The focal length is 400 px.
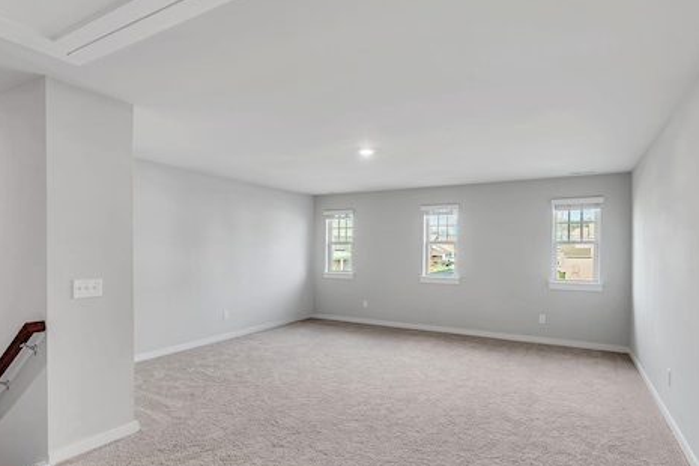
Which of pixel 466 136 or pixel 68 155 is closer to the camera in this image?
pixel 68 155

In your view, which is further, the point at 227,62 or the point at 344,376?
the point at 344,376

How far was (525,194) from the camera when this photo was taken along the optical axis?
5854mm

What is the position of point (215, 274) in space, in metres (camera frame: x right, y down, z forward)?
(-1.94, 0.62, 5.90)

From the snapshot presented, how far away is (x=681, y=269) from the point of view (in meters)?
2.61

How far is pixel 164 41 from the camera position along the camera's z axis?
2.17 metres

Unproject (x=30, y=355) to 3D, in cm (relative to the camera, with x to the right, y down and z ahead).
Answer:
(-204, 80, 261)

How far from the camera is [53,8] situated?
6.18ft

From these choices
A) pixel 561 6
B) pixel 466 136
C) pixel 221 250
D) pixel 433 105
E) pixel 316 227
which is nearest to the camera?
pixel 561 6

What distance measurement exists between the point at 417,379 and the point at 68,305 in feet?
10.2

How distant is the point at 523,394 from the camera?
11.8 ft

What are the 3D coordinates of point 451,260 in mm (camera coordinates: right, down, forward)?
(1737, 481, 6538)

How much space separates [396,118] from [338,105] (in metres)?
0.51

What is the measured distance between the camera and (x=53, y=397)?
2.53 metres

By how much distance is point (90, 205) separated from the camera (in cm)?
280

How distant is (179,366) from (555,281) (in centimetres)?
512

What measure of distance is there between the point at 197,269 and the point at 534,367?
4566 millimetres

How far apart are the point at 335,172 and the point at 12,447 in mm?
4189

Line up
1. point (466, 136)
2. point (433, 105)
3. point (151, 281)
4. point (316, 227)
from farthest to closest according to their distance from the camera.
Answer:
point (316, 227) > point (151, 281) > point (466, 136) > point (433, 105)

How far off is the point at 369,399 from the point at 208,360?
2.30m

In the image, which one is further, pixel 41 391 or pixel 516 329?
pixel 516 329

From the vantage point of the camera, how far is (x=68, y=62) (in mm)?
2387

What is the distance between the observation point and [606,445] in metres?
2.59
